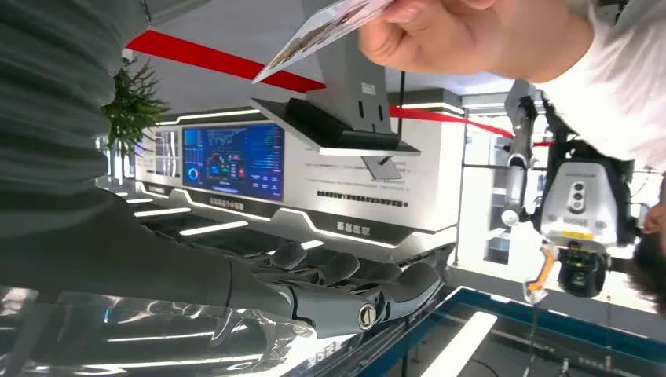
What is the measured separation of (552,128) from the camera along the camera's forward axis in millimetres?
1610
